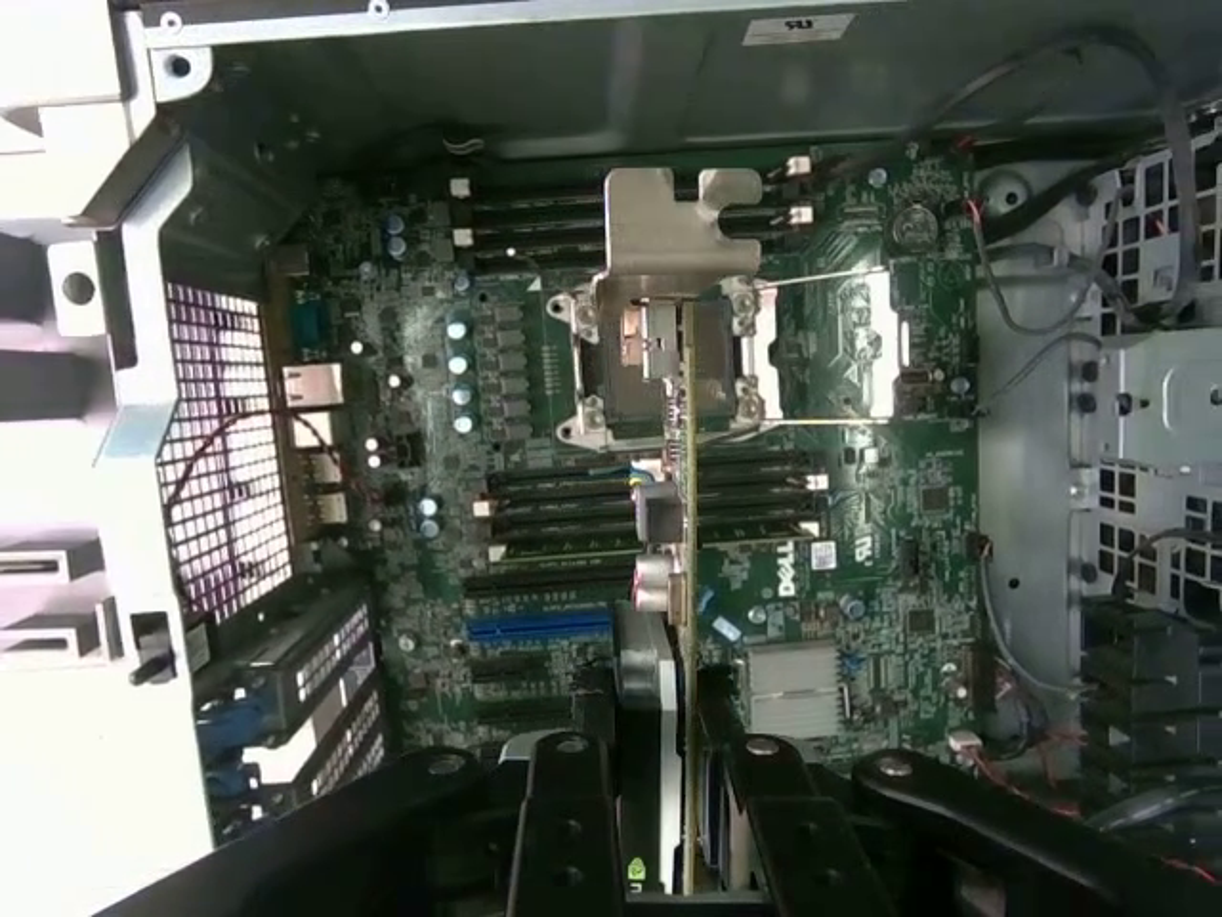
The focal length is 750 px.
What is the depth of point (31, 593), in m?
0.355
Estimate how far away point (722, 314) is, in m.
0.335
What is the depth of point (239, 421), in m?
0.275
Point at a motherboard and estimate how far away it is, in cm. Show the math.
Pixel: (499, 440)
Edge pixels: (304, 462), (974, 453)
Apparent size = √((974 − 304)² + (462 − 453)²) = 670 px
Real size ≈ 30.4 cm
Depth = focal length × real size / apparent size = 750 × 30.4 / 670 = 34.0 cm
